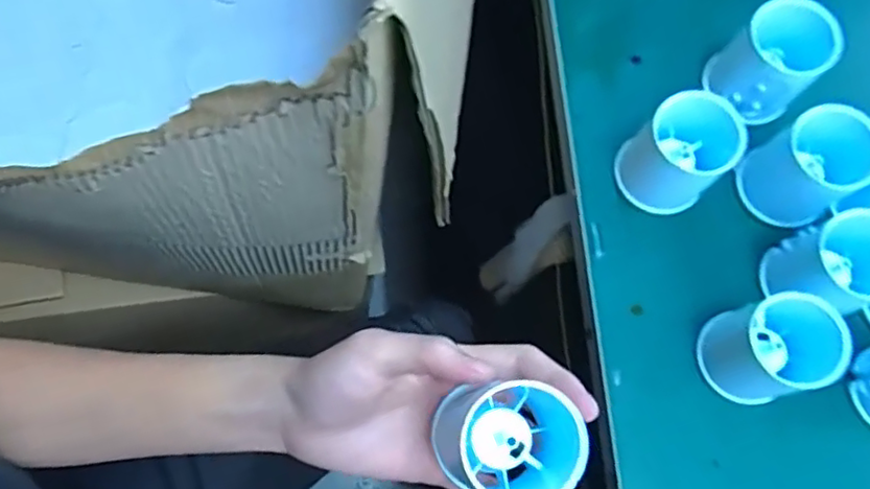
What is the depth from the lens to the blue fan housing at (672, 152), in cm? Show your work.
Edge pixels: (730, 103), (630, 204)
True size across the line of sight ~ 8.7 cm
Apparent size = sqrt((730 - 630)**2 + (204 - 103)**2) = 142 px
Focal length ~ 640 px
Distance = focal length * true size / apparent size = 640 * 8.7 / 142 = 39.2 cm
